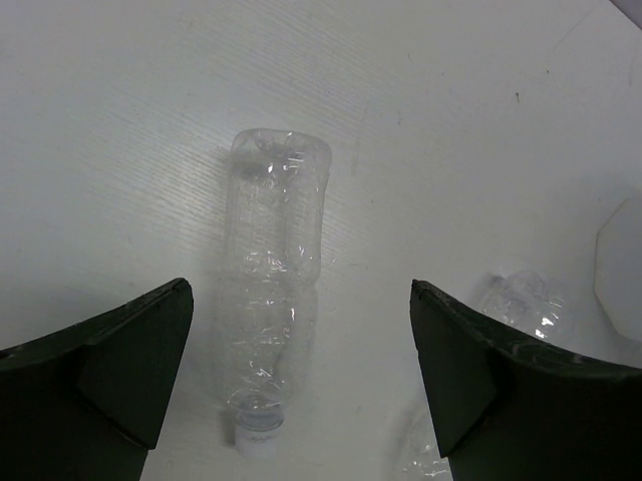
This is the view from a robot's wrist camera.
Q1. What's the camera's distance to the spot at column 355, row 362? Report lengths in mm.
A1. ~314 millimetres

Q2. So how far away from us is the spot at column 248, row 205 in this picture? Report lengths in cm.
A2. ~28.7 centimetres

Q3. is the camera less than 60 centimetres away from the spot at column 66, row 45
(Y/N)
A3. Y

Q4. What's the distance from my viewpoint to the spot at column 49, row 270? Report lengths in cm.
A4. ~24.3 centimetres

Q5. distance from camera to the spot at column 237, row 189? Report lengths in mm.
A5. ~285 millimetres

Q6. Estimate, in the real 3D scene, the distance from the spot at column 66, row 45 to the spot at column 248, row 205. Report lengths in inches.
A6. ~6.0 inches

